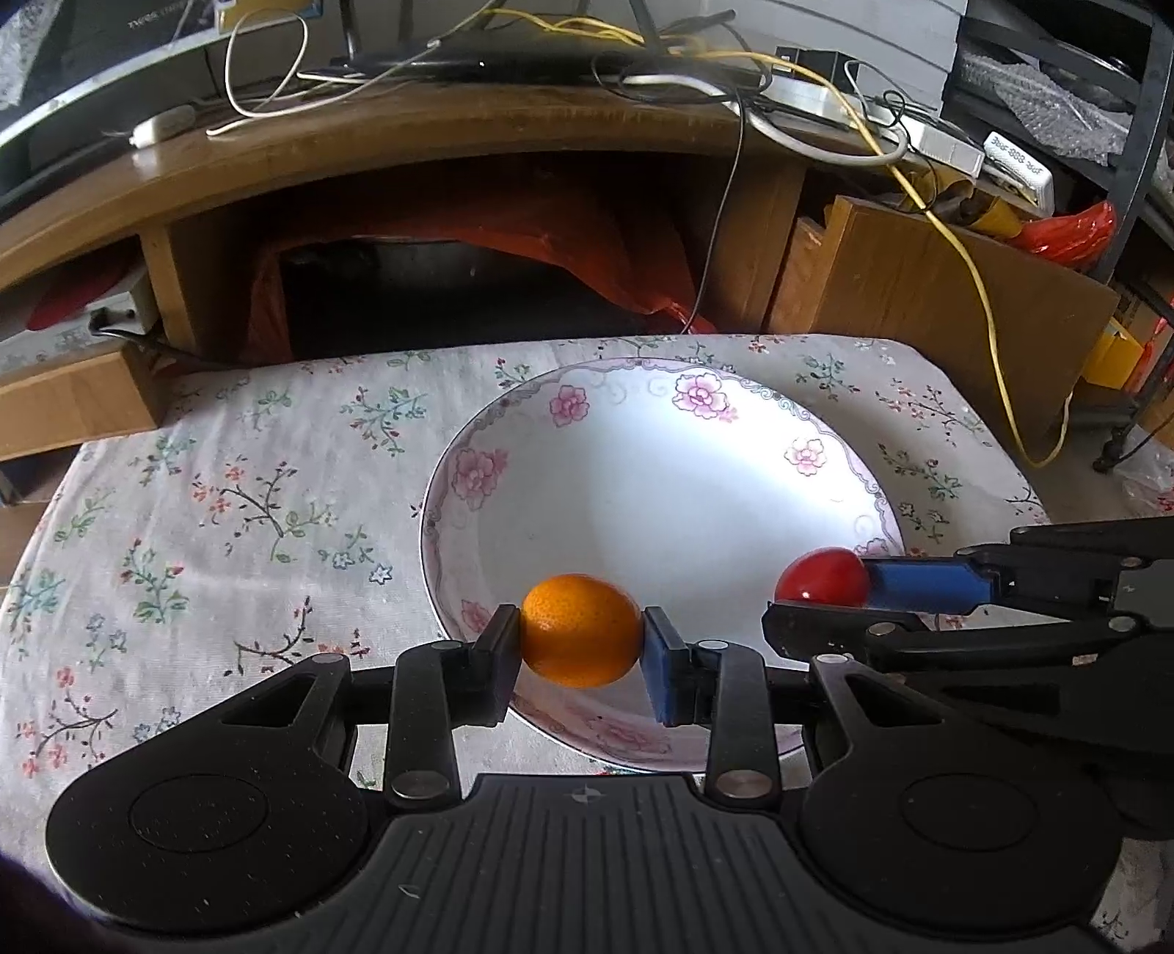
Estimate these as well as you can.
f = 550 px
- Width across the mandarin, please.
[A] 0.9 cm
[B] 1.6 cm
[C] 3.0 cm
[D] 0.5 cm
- [C]
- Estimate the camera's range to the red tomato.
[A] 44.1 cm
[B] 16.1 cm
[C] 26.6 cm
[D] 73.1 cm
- [B]
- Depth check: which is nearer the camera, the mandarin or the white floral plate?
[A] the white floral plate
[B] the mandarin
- [B]
